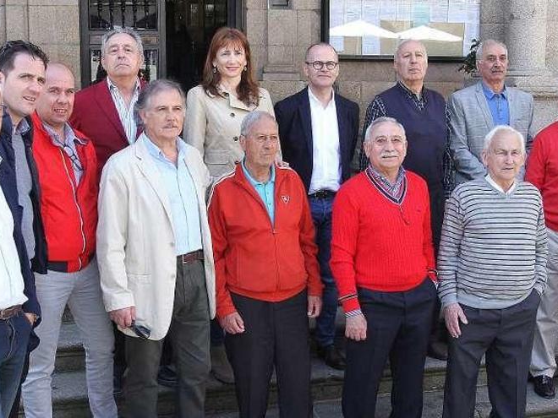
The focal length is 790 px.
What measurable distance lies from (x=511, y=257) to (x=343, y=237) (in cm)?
84

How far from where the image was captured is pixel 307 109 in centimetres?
472

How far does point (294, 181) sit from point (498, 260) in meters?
1.10

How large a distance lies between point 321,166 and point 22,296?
214 centimetres

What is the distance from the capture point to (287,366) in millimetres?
4024

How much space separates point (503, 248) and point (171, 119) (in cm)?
175

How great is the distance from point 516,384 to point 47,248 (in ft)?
8.06

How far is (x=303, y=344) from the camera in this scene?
13.3 feet

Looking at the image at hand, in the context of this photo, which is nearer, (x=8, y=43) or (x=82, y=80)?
(x=8, y=43)

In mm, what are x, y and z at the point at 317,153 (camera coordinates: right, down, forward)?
(229, -332, 4714)

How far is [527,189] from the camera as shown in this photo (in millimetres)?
3999

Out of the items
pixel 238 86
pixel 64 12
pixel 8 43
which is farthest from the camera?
pixel 64 12

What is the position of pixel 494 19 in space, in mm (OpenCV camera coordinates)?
(1894, -1667, 6932)

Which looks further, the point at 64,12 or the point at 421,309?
the point at 64,12

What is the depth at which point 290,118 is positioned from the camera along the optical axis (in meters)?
4.76

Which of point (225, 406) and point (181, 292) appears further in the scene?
point (225, 406)

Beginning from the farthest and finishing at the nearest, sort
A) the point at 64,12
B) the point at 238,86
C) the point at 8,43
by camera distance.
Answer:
the point at 64,12 → the point at 238,86 → the point at 8,43

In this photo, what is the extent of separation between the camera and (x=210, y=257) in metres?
3.84

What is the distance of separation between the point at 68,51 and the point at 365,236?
3595 mm

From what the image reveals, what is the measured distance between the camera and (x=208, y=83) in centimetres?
452

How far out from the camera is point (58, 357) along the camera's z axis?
15.8 ft

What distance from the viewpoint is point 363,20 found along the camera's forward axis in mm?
7080

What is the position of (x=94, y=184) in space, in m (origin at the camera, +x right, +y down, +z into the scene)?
(-0.90, -0.12, 3.89)
